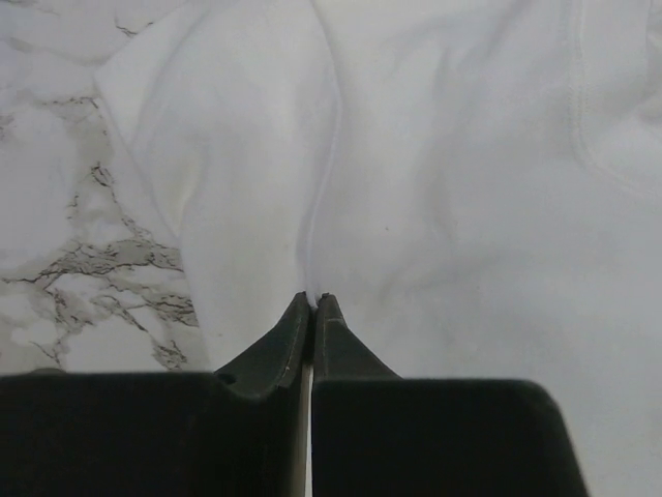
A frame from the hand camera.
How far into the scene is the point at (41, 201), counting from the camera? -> It's about 20.9 cm away.
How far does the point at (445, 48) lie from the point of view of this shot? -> Around 18.1 cm.
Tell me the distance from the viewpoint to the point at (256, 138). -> 18.8 cm or so.
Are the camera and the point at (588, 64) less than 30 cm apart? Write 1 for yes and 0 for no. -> 1
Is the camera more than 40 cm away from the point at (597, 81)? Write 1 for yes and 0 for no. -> 0
